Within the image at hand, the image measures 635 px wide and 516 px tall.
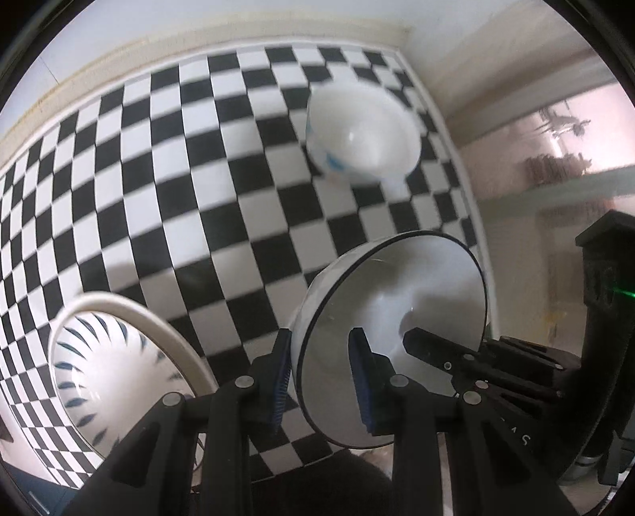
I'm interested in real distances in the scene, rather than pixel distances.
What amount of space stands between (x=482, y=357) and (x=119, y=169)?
328mm

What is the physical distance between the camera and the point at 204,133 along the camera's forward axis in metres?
0.19

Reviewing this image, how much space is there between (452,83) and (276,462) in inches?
21.60

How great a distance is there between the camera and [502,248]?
14.40 inches

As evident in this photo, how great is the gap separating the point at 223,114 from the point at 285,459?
1.136ft

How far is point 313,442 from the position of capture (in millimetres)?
196

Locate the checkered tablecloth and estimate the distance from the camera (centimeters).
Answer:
(157, 198), 17.4 centimeters

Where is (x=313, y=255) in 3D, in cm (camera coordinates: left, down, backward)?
(0.3, -0.2, -20.9)

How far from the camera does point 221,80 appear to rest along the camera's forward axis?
0.19 m

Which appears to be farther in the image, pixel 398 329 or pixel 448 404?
pixel 398 329

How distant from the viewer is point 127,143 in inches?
6.47

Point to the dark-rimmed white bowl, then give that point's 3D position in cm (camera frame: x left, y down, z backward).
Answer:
[394, 318], at (-5.0, 3.9, -15.2)

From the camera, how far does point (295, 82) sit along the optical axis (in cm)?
21.6

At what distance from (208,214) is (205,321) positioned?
88 mm

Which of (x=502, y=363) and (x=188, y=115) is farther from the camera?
(x=188, y=115)

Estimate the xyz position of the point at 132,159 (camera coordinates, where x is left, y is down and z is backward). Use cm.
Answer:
(17.1, -9.4, -16.6)

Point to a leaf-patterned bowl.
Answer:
(118, 378)

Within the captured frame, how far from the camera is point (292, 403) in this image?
0.640ft

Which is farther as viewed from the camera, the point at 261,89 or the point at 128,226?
the point at 261,89

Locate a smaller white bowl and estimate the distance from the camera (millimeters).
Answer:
(364, 135), 229 millimeters

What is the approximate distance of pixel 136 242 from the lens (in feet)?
0.55
